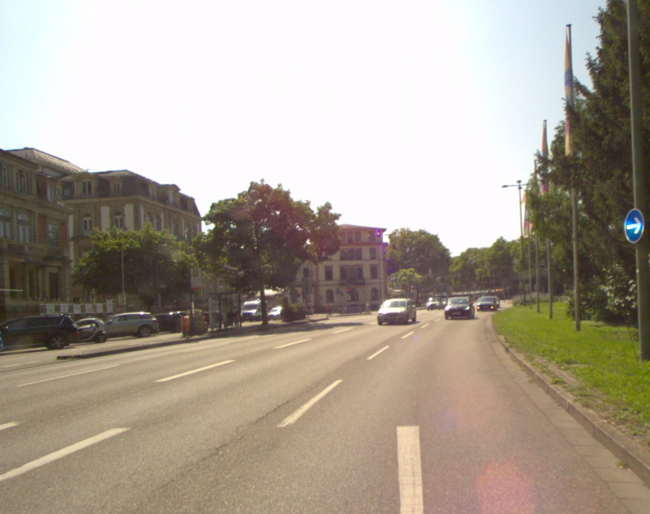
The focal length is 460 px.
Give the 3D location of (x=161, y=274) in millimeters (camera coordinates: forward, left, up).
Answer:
(51333, 16084, -2125)

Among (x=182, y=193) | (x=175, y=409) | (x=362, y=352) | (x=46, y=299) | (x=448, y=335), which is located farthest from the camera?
(x=182, y=193)

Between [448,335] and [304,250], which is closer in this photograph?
[448,335]

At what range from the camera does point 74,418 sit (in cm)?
735

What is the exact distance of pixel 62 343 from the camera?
967 inches

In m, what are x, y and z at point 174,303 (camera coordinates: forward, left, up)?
(58.55, 17.07, -5.78)

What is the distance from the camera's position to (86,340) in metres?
28.1

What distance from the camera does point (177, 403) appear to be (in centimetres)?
792

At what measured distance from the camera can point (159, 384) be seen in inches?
401

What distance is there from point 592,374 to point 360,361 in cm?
601

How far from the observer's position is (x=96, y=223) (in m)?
61.5

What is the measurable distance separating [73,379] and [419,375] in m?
8.54

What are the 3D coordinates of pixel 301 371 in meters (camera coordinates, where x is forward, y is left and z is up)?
(10.67, 0.42, -2.64)

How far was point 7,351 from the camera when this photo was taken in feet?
79.0

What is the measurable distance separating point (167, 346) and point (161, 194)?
47.7 metres

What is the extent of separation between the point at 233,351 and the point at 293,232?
52.2 feet

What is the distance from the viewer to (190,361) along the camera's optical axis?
14444mm

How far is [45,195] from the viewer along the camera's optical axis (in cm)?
4350

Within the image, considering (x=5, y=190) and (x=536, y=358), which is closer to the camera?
(x=536, y=358)

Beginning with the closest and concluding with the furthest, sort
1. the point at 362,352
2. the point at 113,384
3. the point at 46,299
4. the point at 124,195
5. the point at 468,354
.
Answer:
the point at 113,384 < the point at 468,354 < the point at 362,352 < the point at 46,299 < the point at 124,195

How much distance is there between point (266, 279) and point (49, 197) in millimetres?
22427

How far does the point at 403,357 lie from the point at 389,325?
13238 mm

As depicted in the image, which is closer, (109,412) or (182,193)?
(109,412)
